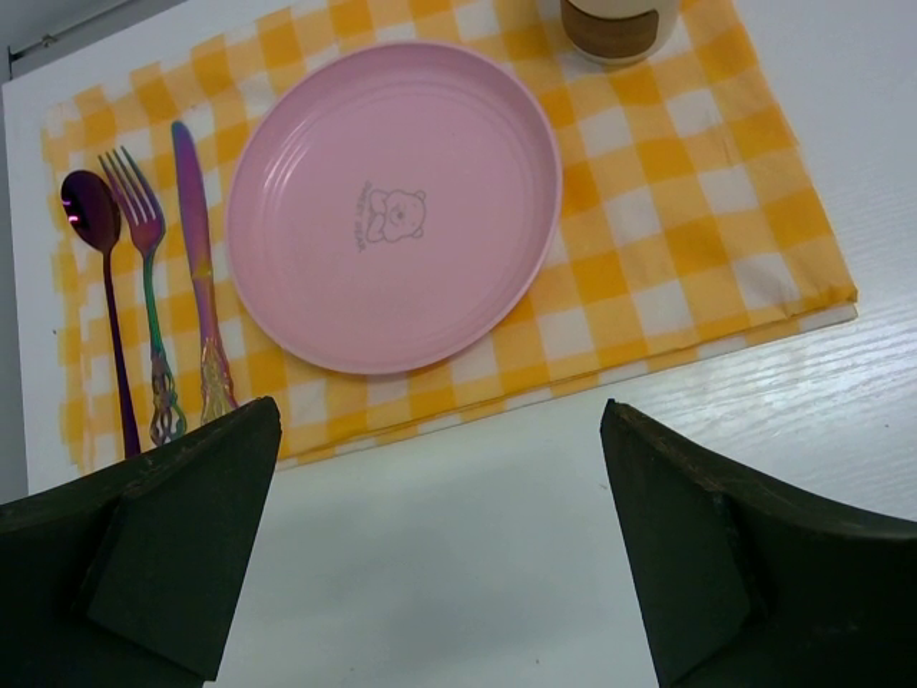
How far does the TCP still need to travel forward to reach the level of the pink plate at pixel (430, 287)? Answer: 5.9 inches
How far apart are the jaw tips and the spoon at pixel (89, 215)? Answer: 14.0 inches
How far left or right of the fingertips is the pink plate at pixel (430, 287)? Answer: Left 0.4 inches
